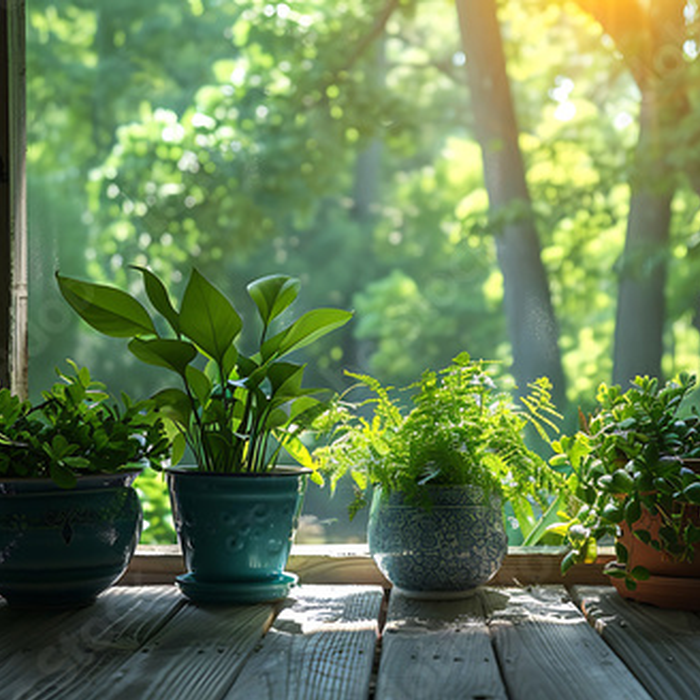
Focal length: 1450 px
real length of the potted plant at (x=225, y=421)?
(a) 1.2ft
(b) 0.7ft
(c) 4.4ft
(d) 2.3ft
a
How far off is the pot rim at (x=48, y=483) from whoever took this picture?
(a) 5.1ft
(b) 3.4ft
(c) 2.3ft
(d) 1.6ft
a
What distance is the teal glazed pot at (x=50, y=536) from the camera at?
(a) 3.2ft
(b) 2.0ft
(c) 8.0ft
(d) 5.1ft
d
